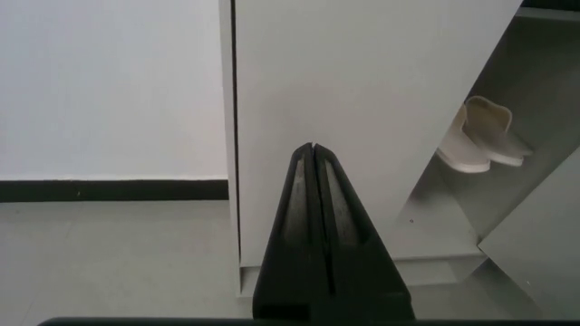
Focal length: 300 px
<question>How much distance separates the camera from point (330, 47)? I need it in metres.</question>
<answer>0.205 metres</answer>
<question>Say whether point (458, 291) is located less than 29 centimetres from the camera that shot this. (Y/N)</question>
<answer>N</answer>
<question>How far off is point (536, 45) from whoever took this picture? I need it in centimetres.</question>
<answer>39.3 centimetres</answer>
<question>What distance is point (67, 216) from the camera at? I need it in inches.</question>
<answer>22.5 inches</answer>
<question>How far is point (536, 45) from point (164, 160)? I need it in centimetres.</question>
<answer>61.0 centimetres</answer>
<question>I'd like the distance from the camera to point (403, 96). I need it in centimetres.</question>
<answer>24.2 centimetres</answer>
